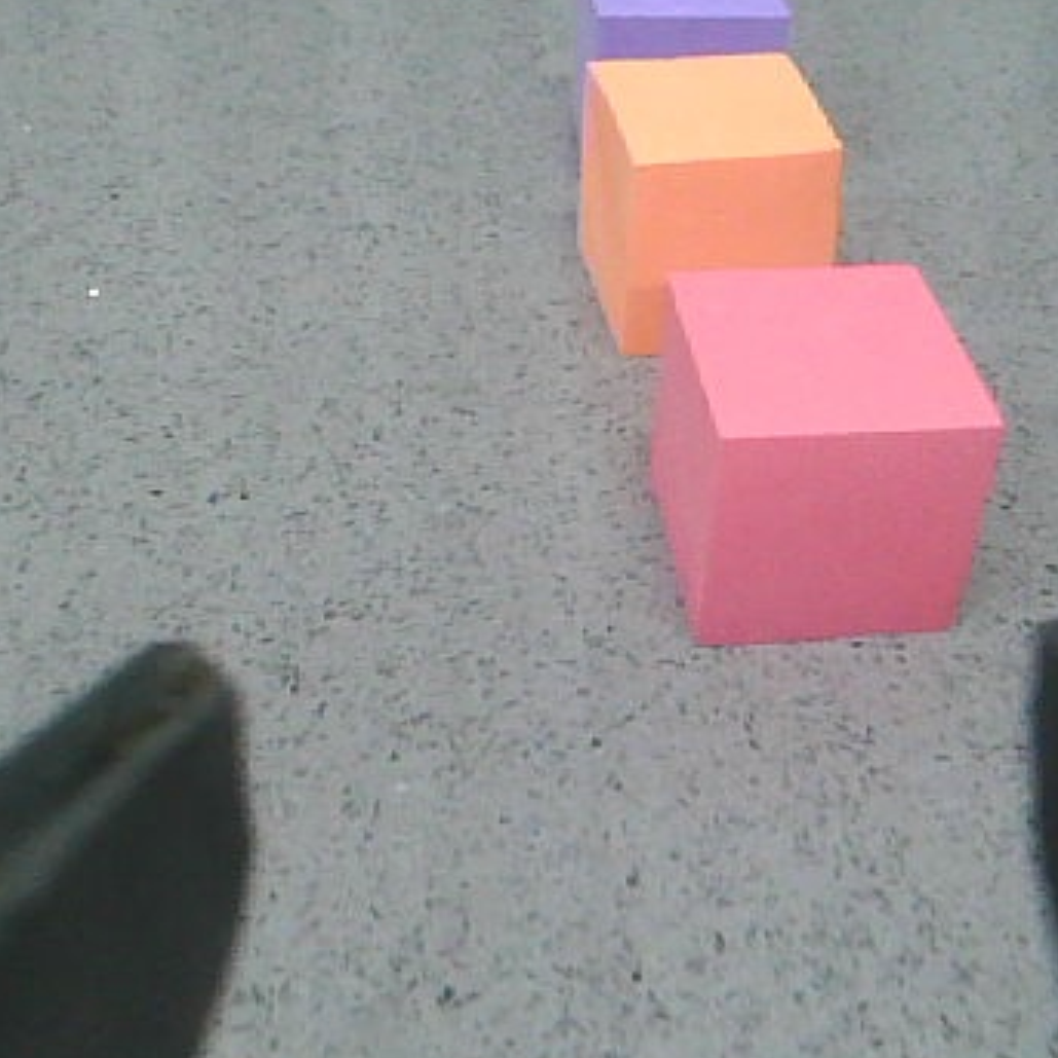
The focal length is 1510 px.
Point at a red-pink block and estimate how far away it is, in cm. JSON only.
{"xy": [828, 424], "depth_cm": 30.5}
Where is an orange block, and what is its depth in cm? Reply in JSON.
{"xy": [710, 152], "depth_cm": 39.4}
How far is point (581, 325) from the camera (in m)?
0.435
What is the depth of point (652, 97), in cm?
41.7
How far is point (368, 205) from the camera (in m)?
0.483
